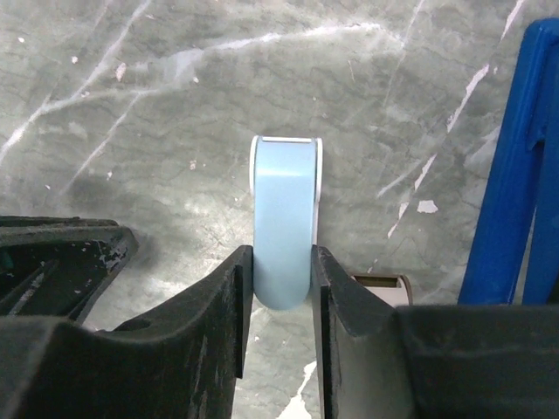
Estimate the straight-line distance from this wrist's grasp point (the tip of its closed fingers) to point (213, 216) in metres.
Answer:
0.04

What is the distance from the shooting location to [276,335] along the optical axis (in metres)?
0.18

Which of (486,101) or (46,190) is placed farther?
(46,190)

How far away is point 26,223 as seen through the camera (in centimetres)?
12.9

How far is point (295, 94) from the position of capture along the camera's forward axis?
0.16 meters

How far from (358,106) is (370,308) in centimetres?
10.2

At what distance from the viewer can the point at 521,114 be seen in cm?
14.8

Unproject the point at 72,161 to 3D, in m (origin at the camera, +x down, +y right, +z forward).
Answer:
(-0.021, -0.093, 0.173)

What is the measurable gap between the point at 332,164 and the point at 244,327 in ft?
0.26

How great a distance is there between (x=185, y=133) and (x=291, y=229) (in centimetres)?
6.7

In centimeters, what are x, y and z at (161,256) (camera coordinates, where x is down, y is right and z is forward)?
(2.2, -5.5, 18.0)

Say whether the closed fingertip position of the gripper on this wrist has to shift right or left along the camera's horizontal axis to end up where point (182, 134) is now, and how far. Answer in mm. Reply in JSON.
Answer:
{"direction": "left", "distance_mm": 43}

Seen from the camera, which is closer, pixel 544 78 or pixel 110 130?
pixel 544 78

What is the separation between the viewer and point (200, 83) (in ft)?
0.53

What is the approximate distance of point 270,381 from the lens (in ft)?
0.62

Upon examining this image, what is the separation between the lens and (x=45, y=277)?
0.13m

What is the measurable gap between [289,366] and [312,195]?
0.10m

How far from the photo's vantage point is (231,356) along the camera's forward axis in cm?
10.7

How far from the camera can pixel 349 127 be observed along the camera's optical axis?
0.16m

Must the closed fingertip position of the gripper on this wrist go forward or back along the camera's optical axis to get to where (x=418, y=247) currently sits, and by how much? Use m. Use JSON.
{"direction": "forward", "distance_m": 0.021}

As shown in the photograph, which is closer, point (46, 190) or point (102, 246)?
point (102, 246)

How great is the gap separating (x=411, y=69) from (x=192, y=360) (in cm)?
14.0

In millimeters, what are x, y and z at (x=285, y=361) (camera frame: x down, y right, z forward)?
(75, 3, 187)

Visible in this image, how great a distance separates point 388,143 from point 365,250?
1.94 inches

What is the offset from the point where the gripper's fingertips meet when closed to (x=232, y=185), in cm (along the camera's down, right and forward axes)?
(-2.9, -2.2, 2.1)
